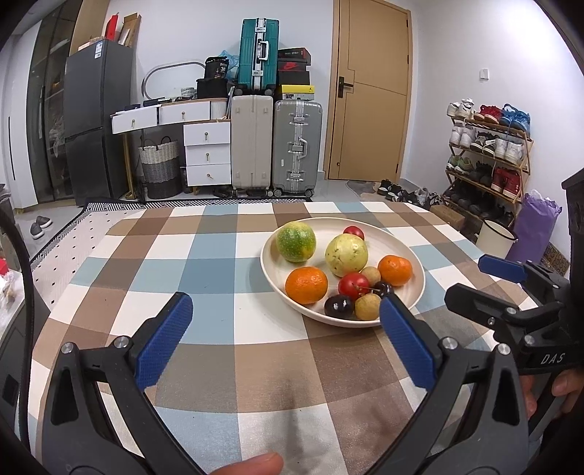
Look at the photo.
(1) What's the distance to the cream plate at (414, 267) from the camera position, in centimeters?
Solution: It's about 23.8 centimeters away.
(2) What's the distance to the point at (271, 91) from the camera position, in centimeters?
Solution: It's about 144.2 centimeters away.
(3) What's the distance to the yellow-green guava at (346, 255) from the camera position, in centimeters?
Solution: It's about 22.8 centimeters away.
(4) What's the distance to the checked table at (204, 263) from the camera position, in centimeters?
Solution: It's about 26.2 centimeters away.
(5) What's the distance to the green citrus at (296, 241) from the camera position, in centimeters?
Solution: It's about 24.7 centimeters away.
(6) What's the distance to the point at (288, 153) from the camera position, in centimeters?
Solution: It's about 153.5 centimeters away.
